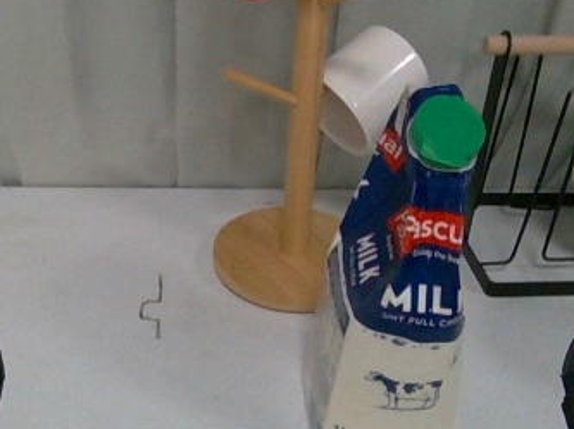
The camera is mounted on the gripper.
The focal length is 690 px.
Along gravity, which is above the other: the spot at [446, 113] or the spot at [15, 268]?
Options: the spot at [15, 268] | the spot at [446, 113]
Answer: the spot at [446, 113]
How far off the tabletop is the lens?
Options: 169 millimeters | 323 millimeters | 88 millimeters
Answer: 323 millimeters
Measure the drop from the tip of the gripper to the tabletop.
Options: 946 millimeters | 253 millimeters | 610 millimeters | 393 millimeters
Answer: 253 millimeters
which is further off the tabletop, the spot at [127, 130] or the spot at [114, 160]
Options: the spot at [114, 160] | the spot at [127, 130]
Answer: the spot at [127, 130]
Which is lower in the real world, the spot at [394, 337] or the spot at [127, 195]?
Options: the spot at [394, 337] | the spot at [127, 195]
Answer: the spot at [127, 195]
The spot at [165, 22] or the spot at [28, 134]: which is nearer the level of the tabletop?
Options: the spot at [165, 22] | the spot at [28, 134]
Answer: the spot at [28, 134]
